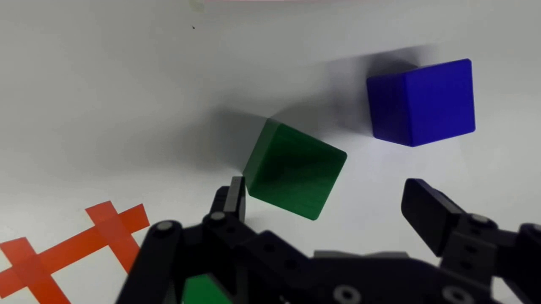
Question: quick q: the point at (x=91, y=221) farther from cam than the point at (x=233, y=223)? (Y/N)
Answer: Y

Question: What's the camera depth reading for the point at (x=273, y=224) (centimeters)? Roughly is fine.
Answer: 24 cm

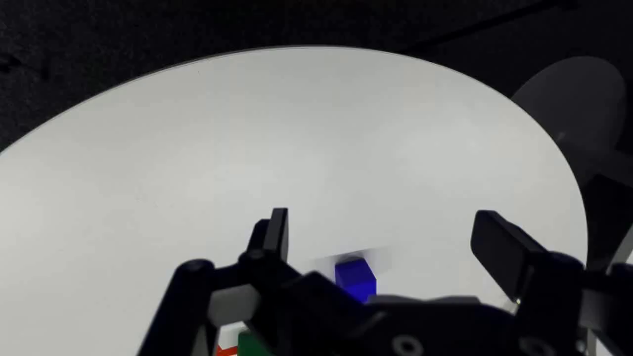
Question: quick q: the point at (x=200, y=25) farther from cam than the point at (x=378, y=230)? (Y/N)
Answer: Y

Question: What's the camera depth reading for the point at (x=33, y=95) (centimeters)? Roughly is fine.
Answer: 103 cm

